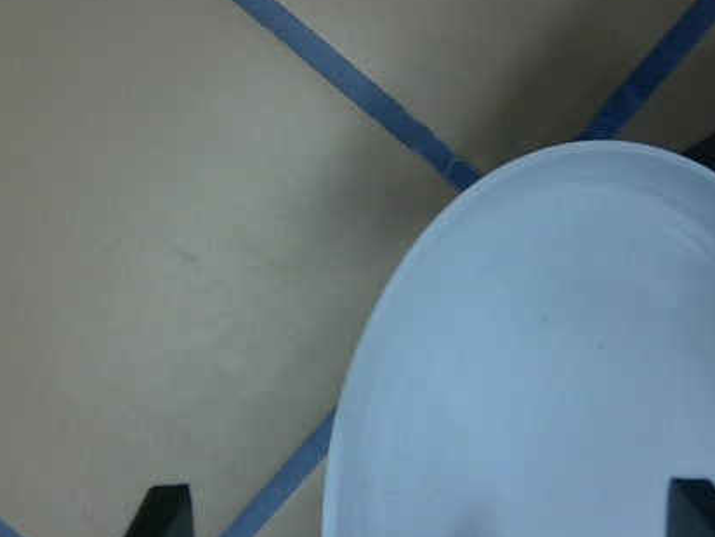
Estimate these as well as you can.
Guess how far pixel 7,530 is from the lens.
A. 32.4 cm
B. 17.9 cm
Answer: A
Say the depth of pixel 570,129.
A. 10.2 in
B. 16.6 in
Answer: A
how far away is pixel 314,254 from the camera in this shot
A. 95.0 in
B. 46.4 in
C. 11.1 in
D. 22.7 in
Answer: C
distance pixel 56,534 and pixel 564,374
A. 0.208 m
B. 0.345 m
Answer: A
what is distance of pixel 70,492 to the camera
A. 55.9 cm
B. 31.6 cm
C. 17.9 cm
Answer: B
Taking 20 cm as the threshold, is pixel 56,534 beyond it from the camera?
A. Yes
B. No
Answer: A
